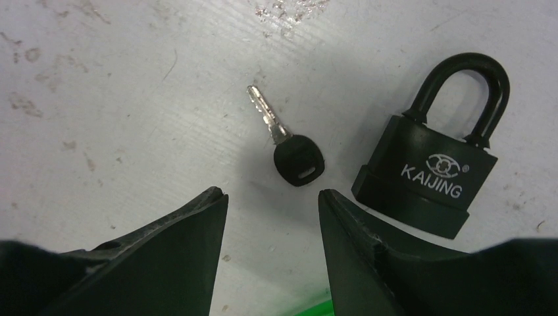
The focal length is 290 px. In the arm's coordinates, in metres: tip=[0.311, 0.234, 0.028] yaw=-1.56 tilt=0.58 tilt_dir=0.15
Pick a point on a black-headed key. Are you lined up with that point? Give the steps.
Black-headed key: at (297, 161)
Going straight down, the gripper lands at: (275, 176)
Error right in the image ~ 0.013 m
Error up in the image ~ 0.012 m
Image right, in the arm's axes = (cos(yaw), sin(yaw)) = (cos(-1.56), sin(-1.56)) = (0.011, -1.000)
Image up, in the arm's axes = (-sin(yaw), cos(yaw)) = (1.000, 0.011)
Move = error right * image right + error up * image up = 0.013 * (0.011, -1.000) + 0.012 * (1.000, 0.011) = (0.012, -0.013) m
New position = tip + move = (0.311, 0.234) + (0.012, -0.013) = (0.323, 0.221) m
Length of the move = sqrt(0.012**2 + (-0.013)**2) = 0.018 m
Lined up (within 0.02 m)? 0.018 < 0.02, so yes
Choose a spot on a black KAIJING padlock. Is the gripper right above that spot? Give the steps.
Black KAIJING padlock: at (424, 178)
Going straight down, the gripper lands at: (275, 176)
Error right in the image ~ 0.074 m
Error up in the image ~ 0.011 m
Image right, in the arm's axes = (cos(yaw), sin(yaw)) = (cos(-1.56), sin(-1.56)) = (0.011, -1.000)
Image up, in the arm's axes = (-sin(yaw), cos(yaw)) = (1.000, 0.011)
Move = error right * image right + error up * image up = 0.074 * (0.011, -1.000) + 0.011 * (1.000, 0.011) = (0.012, -0.074) m
New position = tip + move = (0.311, 0.234) + (0.012, -0.074) = (0.323, 0.160) m
Length of the move = sqrt(0.012**2 + (-0.074)**2) = 0.075 m
Lined up (within 0.02 m)? 0.075 >= 0.02, so no
